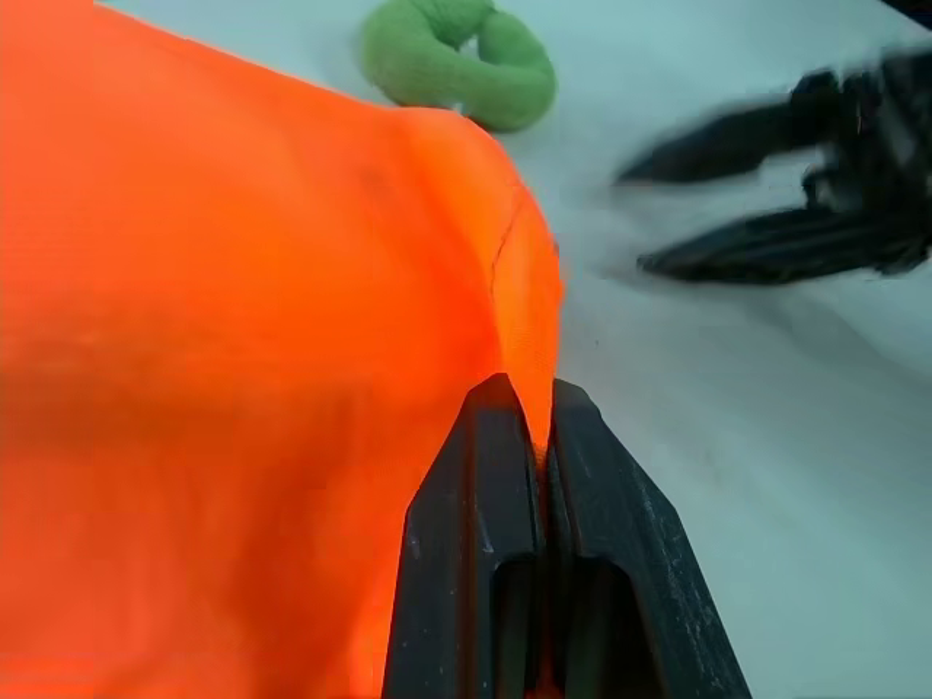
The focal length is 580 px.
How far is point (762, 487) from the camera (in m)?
0.175
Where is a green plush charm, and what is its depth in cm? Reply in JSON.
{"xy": [412, 37], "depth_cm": 21.0}
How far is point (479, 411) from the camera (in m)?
0.076
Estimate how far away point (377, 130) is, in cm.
15.9
